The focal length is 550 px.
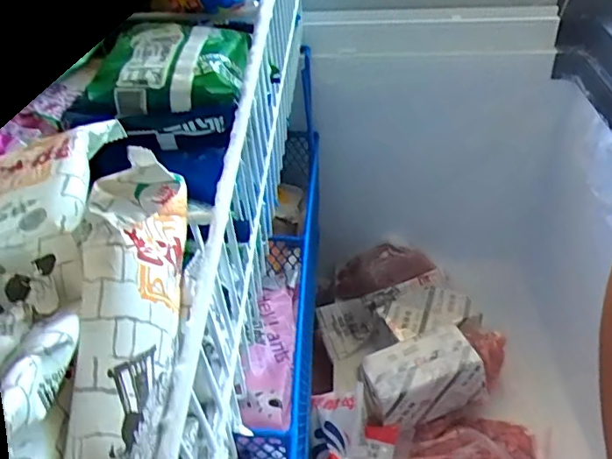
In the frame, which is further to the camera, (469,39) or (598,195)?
(469,39)

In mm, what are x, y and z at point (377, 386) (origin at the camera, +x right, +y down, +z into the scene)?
(75, 165, 574)

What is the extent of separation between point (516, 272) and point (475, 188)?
12.4cm

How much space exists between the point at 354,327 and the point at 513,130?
0.326 metres

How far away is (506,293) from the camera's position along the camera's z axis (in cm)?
69.5

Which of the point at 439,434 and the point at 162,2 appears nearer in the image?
the point at 162,2

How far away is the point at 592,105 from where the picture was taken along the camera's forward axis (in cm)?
58.1

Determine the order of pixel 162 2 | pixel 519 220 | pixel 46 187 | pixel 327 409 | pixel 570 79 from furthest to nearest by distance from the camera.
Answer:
pixel 519 220, pixel 570 79, pixel 327 409, pixel 162 2, pixel 46 187

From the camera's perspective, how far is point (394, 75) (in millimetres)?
667

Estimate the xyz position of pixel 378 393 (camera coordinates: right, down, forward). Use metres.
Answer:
(0.076, 0.172, 0.571)

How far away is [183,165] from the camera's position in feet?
1.148

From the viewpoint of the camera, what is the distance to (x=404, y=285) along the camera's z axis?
29.28 inches

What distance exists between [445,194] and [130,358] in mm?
642

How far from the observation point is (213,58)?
13.28 inches

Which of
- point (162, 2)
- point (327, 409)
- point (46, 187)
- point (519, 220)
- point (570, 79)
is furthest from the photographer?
point (519, 220)

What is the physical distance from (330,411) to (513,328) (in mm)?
267

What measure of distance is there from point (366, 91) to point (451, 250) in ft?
0.849

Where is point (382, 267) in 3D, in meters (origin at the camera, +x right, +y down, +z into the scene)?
(0.106, 0.053, 0.755)

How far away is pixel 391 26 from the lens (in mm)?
641

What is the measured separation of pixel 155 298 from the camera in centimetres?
20.0

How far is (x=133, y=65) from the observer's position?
0.338 metres

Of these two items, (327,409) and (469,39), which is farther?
(469,39)

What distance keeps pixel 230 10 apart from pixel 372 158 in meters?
0.397
